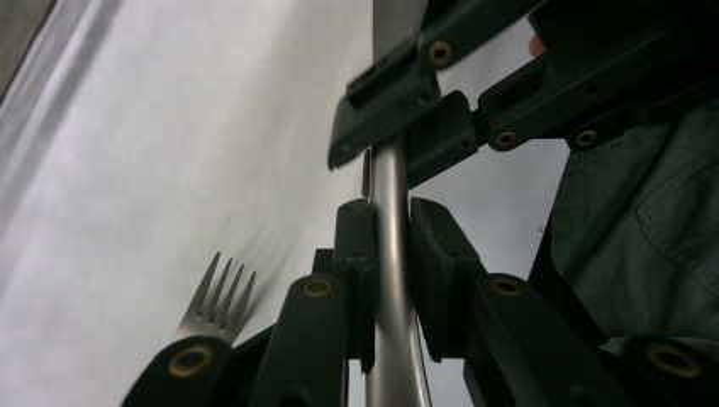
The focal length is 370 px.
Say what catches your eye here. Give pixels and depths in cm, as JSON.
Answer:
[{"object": "fork", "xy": [216, 299], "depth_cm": 16.5}, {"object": "metal utensil handle", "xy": [390, 255], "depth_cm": 9.0}]

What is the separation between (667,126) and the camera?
0.241 m

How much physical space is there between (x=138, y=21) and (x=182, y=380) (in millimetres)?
180

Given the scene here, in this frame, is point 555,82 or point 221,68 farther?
point 221,68

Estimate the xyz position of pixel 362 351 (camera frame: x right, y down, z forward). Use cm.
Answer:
(0.1, 3.0, 7.6)

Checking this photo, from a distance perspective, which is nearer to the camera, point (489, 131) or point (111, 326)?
point (489, 131)

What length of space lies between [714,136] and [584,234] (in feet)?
0.335

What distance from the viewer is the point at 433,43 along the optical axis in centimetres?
9.0

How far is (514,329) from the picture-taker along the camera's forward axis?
0.186 ft

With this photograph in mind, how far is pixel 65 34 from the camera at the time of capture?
6.55 inches

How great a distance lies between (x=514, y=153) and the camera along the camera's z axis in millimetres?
183

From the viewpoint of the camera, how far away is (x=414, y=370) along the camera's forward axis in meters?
0.078

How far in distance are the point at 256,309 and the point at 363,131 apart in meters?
0.103

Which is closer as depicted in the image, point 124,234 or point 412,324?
point 412,324

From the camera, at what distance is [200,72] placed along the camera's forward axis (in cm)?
17.2

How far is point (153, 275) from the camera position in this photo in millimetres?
164

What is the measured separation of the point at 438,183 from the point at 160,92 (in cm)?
13.7

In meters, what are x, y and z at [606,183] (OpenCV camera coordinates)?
(0.156, -0.013, 0.231)
